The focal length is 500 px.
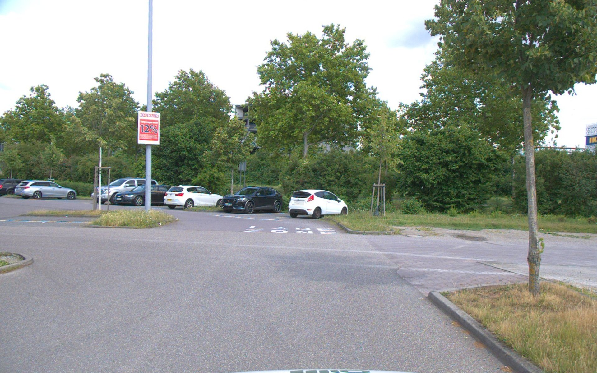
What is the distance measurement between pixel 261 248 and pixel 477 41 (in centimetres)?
720

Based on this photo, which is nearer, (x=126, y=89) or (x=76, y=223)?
(x=76, y=223)

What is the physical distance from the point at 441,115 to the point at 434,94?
2.76 metres

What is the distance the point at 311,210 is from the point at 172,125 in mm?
31285

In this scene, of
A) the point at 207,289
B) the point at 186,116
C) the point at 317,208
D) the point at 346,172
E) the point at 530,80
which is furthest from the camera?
the point at 186,116

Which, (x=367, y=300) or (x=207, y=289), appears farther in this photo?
(x=207, y=289)

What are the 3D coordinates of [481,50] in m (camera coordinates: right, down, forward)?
(2.35, -1.68, 6.63)

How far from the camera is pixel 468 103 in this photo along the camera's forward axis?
35407 mm

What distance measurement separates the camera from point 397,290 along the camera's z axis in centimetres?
727

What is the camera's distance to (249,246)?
12.1 meters

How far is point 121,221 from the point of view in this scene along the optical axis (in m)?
16.4

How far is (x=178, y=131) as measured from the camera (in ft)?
139

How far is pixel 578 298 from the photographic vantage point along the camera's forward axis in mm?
6286

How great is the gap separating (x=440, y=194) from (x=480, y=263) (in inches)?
846

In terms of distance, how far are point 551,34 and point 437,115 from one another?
35406 millimetres

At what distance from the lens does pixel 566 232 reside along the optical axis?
2001cm

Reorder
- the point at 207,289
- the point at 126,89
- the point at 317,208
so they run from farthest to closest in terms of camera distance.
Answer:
the point at 126,89
the point at 317,208
the point at 207,289

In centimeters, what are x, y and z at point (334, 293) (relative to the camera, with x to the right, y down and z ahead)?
(44, 146, 698)

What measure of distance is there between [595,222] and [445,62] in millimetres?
19403

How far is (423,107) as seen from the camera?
4046 centimetres

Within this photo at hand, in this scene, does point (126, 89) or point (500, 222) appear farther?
point (126, 89)

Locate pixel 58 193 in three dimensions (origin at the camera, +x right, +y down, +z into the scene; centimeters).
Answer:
(-2008, 81, 4119)

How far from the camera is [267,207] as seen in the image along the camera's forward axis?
29.9m
